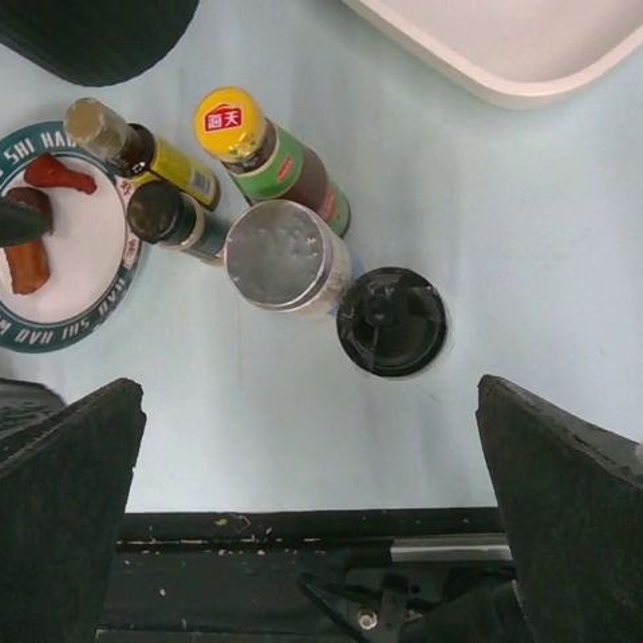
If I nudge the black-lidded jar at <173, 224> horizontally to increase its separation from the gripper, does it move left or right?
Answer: Left.
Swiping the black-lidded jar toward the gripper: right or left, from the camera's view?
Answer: Right.
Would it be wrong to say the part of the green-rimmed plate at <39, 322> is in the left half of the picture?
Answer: No.
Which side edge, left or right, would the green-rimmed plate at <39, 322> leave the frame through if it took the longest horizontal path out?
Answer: Right.
